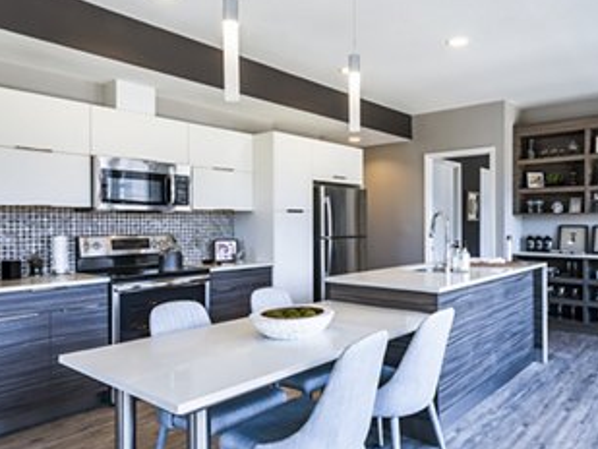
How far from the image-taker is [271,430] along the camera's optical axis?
1.96m

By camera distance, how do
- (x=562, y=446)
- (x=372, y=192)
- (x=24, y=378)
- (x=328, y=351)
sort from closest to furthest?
(x=328, y=351)
(x=562, y=446)
(x=24, y=378)
(x=372, y=192)

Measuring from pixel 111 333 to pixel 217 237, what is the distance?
1715 millimetres

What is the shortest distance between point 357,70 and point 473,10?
114cm

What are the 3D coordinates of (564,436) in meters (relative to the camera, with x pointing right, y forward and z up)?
(1.59, 2.74, -1.27)

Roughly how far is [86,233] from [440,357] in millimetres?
3170

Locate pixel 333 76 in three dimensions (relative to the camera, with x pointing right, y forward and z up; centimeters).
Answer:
(36, 472, 141)

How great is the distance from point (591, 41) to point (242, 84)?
2878 mm

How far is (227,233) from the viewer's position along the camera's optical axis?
209 inches

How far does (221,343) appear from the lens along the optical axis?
2.18 metres

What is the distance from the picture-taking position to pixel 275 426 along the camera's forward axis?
1990 mm

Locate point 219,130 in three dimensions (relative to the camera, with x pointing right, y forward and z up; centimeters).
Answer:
(-68, 474, 87)

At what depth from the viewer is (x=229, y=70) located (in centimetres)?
221

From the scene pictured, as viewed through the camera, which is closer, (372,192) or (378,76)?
(378,76)

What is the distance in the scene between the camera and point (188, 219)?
501 centimetres

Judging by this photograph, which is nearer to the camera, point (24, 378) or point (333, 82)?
point (24, 378)

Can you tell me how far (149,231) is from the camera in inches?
186

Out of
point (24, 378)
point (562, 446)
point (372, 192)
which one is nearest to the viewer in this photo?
point (562, 446)

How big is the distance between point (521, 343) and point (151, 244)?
11.0 feet

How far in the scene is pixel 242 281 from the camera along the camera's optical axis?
183 inches

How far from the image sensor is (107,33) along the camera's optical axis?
11.6ft

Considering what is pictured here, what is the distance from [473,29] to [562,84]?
1950 millimetres
